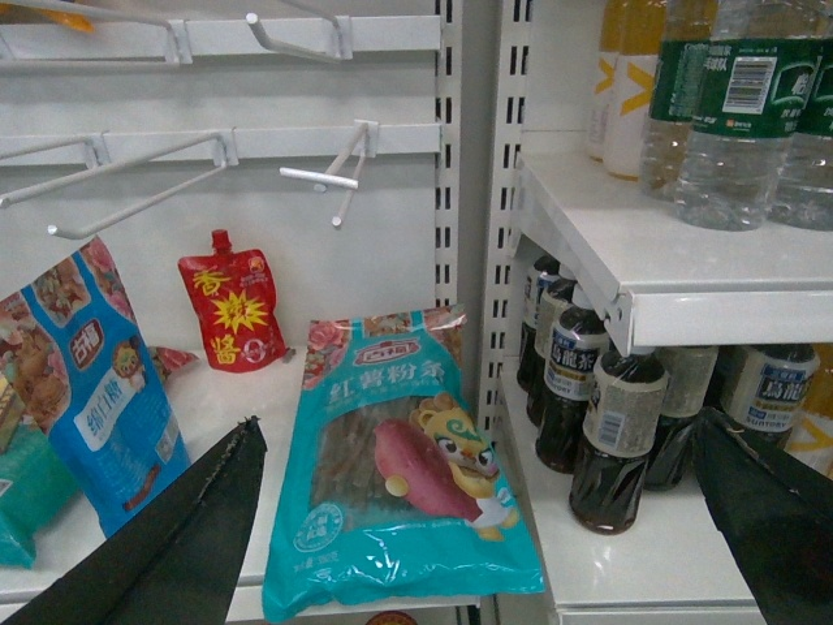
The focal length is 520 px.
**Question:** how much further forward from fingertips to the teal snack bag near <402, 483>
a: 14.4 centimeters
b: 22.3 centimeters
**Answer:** b

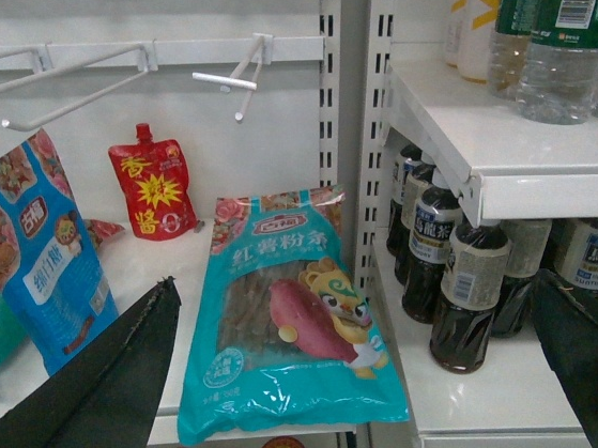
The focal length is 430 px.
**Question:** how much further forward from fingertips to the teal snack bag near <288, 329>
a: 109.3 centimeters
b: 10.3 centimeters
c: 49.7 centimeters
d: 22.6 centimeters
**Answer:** d

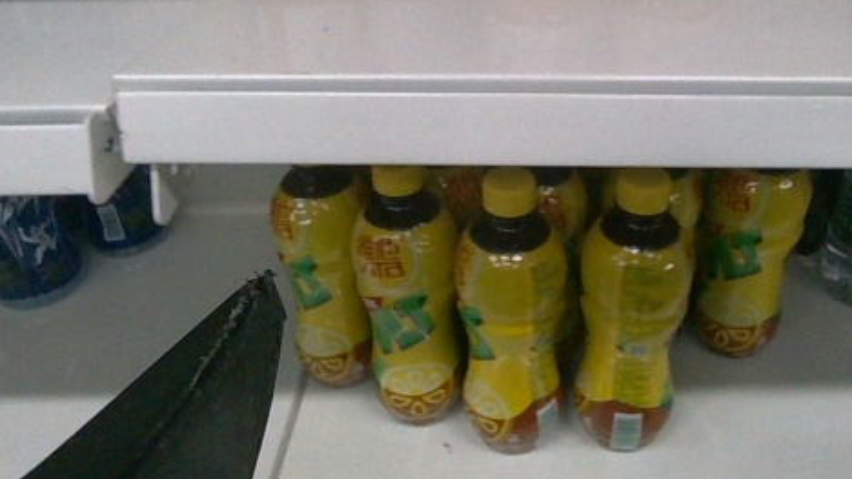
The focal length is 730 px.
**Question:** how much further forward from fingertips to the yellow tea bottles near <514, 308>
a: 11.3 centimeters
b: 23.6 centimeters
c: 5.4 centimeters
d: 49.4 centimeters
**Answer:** b

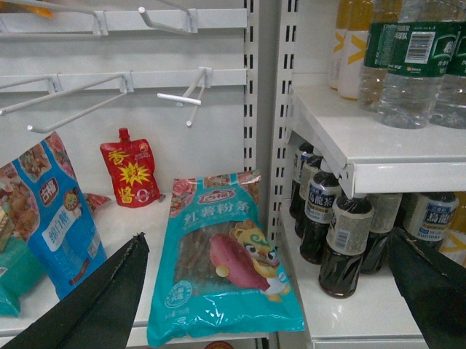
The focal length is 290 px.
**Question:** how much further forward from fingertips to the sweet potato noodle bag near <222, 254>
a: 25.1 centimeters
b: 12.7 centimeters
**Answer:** a

